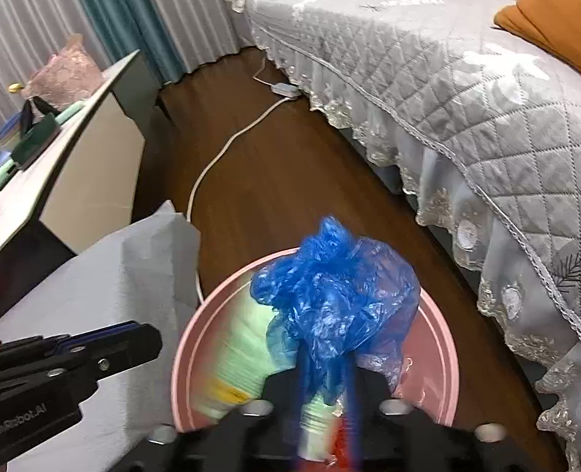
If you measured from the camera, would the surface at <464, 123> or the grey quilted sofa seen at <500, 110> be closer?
The grey quilted sofa seen at <500, 110>
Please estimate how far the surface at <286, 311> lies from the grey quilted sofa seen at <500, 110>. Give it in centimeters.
24.4 cm
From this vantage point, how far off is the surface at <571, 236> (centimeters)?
16.8 cm
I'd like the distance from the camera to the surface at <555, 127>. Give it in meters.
0.158 m
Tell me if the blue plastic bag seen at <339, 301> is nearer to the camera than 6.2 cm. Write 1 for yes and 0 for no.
0
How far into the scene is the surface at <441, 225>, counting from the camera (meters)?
0.414 m
